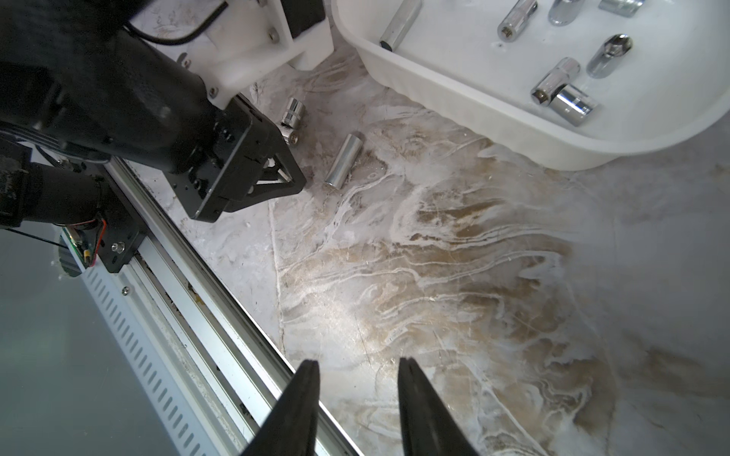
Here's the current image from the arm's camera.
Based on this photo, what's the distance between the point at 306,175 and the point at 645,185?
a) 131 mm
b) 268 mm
b
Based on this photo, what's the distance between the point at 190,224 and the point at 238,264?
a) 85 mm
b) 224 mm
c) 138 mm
a
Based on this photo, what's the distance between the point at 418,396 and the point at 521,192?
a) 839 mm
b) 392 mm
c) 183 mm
c
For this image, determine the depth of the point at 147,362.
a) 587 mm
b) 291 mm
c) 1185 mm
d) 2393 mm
b
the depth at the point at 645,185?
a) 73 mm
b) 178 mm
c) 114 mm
b
